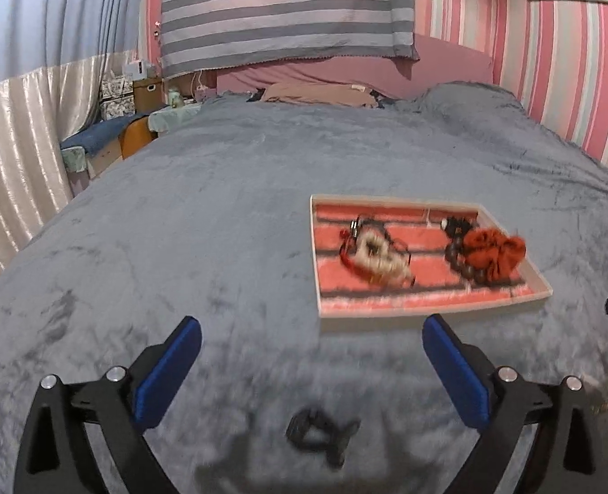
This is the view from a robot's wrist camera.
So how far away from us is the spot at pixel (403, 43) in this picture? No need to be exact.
129 cm
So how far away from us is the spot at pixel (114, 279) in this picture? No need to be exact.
32 cm
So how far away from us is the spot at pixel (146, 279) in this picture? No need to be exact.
32 cm
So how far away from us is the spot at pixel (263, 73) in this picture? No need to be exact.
155 cm
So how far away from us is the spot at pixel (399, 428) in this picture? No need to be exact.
19 cm
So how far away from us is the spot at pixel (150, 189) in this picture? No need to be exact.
53 cm
